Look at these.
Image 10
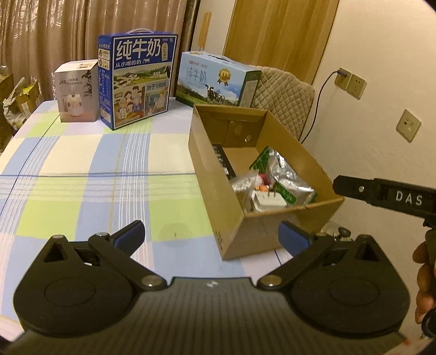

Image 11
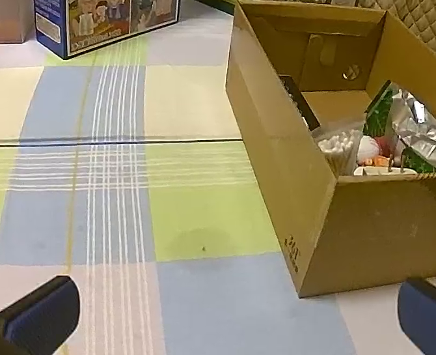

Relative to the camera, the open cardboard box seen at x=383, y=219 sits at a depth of fourteen inches.
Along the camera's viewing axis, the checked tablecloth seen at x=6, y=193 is eighteen inches out.
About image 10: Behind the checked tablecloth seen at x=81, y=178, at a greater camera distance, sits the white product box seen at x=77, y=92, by three inches.
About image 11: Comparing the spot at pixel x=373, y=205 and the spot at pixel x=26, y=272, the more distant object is the spot at pixel x=26, y=272.
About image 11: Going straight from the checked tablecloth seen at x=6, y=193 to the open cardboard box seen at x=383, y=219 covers fourteen inches.
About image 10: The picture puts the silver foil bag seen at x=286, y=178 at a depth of seventeen inches.
